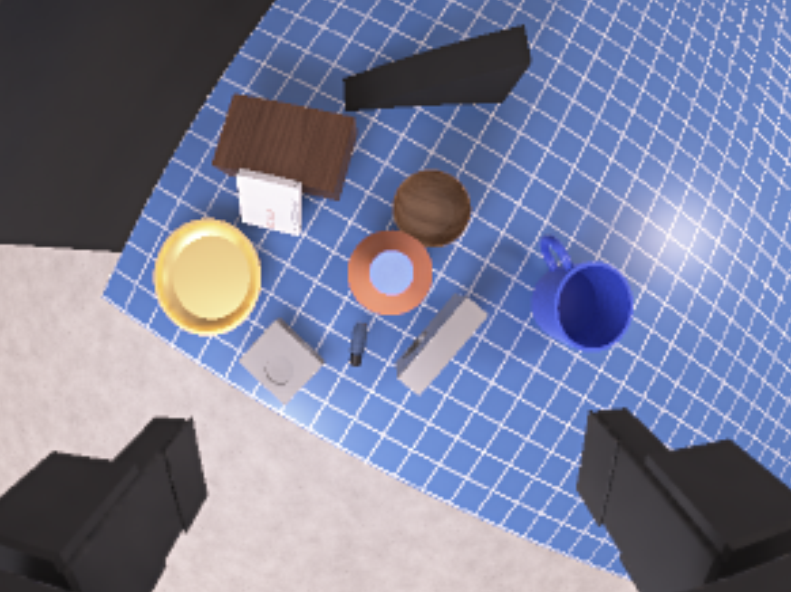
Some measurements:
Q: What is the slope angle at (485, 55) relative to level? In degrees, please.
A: 32
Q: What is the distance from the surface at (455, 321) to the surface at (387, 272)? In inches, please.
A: 5.3
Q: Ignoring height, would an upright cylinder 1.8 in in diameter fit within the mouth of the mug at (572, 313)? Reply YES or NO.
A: YES.
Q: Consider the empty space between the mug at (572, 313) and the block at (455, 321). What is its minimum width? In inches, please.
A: 2.5
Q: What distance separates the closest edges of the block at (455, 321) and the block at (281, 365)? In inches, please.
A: 2.9
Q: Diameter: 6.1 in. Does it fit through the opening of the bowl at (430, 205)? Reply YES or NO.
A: NO.
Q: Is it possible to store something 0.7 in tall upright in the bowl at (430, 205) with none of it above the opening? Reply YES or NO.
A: YES.
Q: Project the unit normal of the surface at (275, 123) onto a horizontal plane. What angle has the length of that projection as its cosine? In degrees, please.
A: 90
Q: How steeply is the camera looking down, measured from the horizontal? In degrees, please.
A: 87
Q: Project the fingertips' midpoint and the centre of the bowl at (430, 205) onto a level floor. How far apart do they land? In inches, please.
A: 4.6
